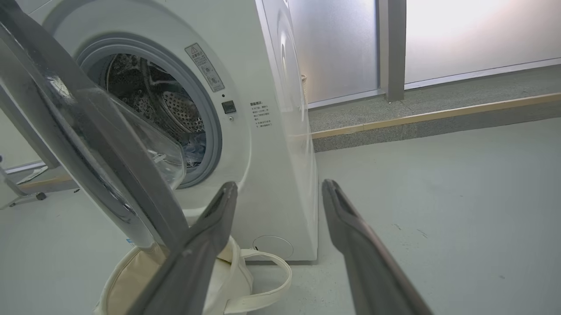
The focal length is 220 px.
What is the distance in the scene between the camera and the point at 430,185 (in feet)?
2.51

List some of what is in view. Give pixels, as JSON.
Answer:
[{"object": "overexposed frosted window", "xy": [473, 35]}]

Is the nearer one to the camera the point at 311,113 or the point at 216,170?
the point at 216,170

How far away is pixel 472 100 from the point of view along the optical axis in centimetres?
98.6

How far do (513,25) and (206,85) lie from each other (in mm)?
1525

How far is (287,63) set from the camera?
0.49 metres

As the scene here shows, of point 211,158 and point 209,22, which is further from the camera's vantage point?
point 211,158

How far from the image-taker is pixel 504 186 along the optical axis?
0.68m

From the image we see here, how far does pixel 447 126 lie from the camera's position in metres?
1.00

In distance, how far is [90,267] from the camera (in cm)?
83.5

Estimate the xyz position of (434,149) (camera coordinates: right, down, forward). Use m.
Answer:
(0.691, -0.030, 0.937)

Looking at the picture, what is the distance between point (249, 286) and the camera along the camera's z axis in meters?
0.50

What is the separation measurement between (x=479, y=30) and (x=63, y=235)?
2.42m

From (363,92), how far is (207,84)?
111.1 centimetres

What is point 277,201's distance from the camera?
49.3cm

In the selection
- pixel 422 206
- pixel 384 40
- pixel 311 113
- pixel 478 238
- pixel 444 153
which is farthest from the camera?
pixel 311 113

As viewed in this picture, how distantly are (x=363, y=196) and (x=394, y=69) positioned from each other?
28.90 inches

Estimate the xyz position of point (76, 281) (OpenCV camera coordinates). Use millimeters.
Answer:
(-768, 478, 782)
